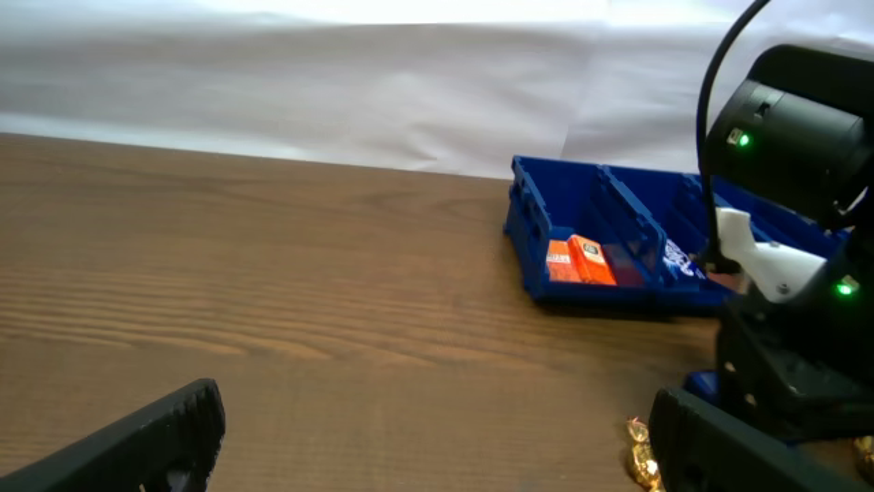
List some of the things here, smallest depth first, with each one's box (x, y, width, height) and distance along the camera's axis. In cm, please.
- blue plastic bin: [504, 156, 333, 156]; 39.3 cm
- orange box: [546, 239, 37, 44]; 40.1 cm
- orange box: [568, 235, 48, 51]; 42.0 cm

